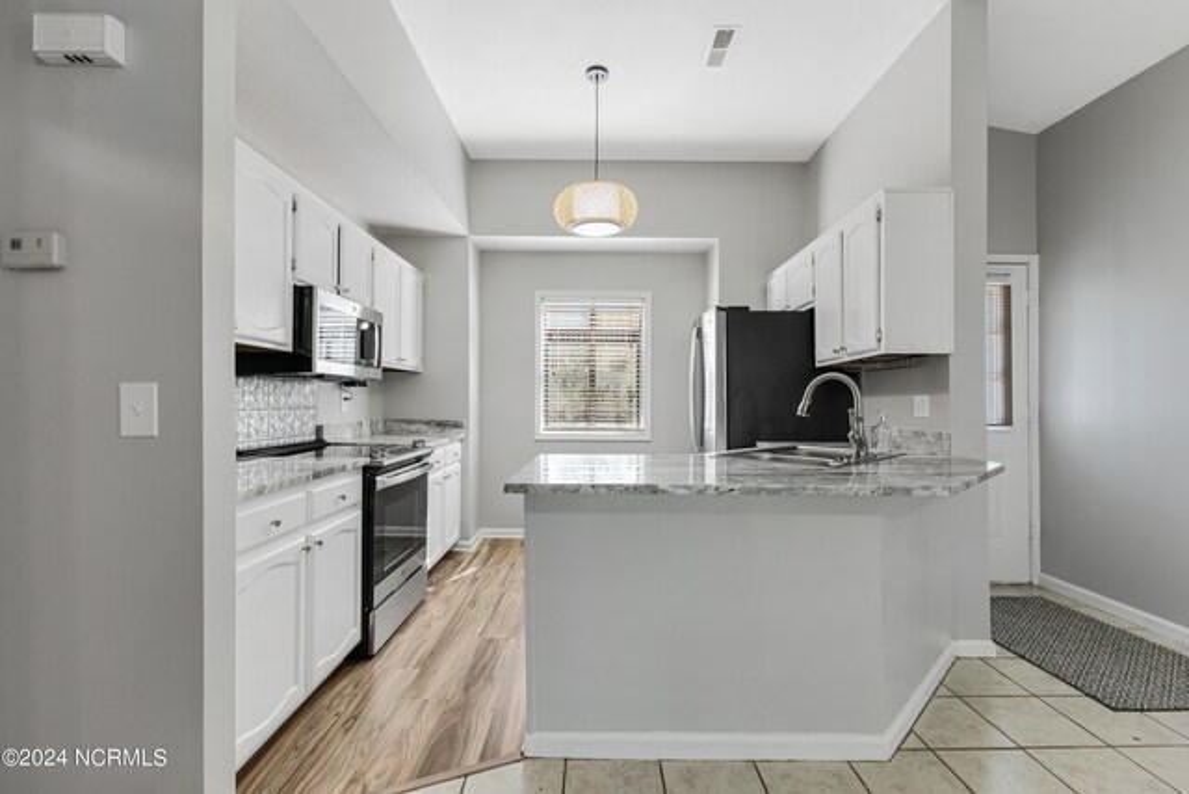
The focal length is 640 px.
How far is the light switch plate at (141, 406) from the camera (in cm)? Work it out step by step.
Edges: (138, 382), (138, 438)
True size ≈ 12.1 cm
Size in the image = 438 - 382 = 56 px
Distance from the camera = focal length · true size / size in the image = 640 · 12.1 / 56 = 138.3 cm
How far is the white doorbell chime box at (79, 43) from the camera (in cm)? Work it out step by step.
Edges: (32, 38), (126, 39)
True size ≈ 19.5 cm
Size in the image = √((126 - 32)² + (39 - 38)²) = 94 px
Distance from the camera = focal length · true size / size in the image = 640 · 19.5 / 94 = 132.8 cm
